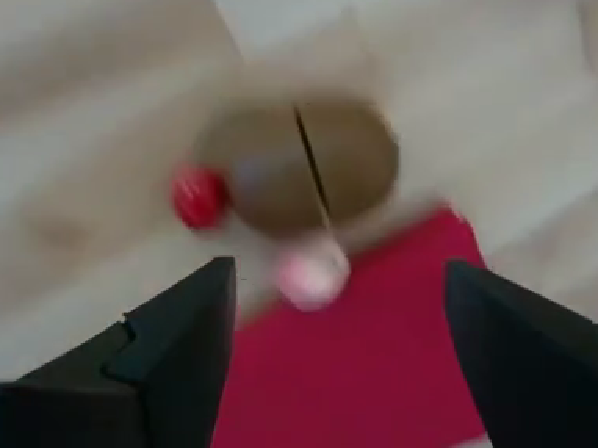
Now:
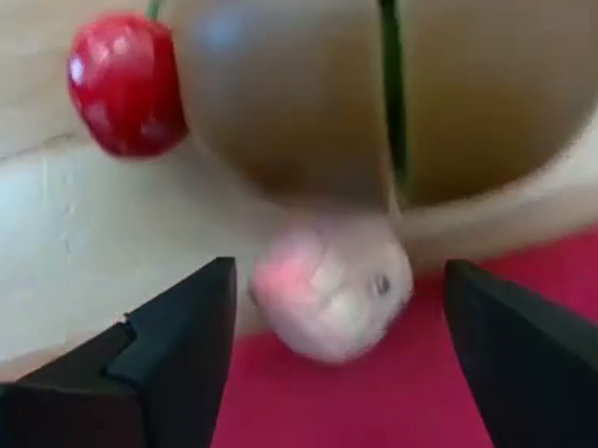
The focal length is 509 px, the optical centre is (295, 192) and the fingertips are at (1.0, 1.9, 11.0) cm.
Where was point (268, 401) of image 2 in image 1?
[292, 341]
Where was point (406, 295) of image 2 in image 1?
[346, 265]
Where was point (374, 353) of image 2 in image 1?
[342, 297]
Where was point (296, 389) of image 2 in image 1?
[304, 331]
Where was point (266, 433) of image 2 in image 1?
[294, 359]
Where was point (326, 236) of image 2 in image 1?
[306, 248]
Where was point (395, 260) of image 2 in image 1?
[335, 249]
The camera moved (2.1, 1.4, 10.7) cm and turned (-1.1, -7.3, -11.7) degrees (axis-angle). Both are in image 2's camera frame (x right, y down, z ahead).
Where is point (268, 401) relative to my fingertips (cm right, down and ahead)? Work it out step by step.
Match in image 1: (292, 341)
Lens distortion: small
Without the rotation = (292, 341) rotated by (1.1, 7.3, 11.7) degrees = (327, 334)
Shift in y = 334 - 401 = -67 px
Pixels from centre = 334 - 192 = 142 px
Depth = (focal length · move down - pixels from centre · move ahead) / shift = (509 · 1.4 - 142 · 10.7) / (-67) = (712.6 - 1519.4) / (-67) = -806.8 / (-67) = 12.0 cm
Right of the camera = (x - centre x) · depth / focal length = (268 - 295) · 12.0 / 509 = -0.6 cm
Down from the camera = (y - centre y) · depth / focal length = (401 - 192) · 12.0 / 509 = 4.9 cm
Offset = (right, down, depth) - fingertips = (-0.6, 4.9, 12.0) - (1.0, 1.9, 11.0) = (-1.6, 3.0, 1.0) cm
If I closed now, would that point be between the fingertips? no
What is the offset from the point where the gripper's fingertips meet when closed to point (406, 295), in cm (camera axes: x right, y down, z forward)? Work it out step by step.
Match in image 1: (346, 265)
Lens distortion: small, but the point shifts too little to triangulate reliably
Estimated depth ≈ 10.2 cm
Right of the camera = (x - centre x) · depth / focal length = (406 - 295) · 10.2 / 509 = 2.2 cm
Down from the camera = (y - centre y) · depth / focal length = (295 - 192) · 10.2 / 509 = 2.1 cm
Offset = (right, down, depth) - fingertips = (2.2, 2.1, 10.2) - (1.0, 1.9, 11.0) = (1.2, 0.2, -0.8) cm
If I closed now, would that point be between the fingertips? yes
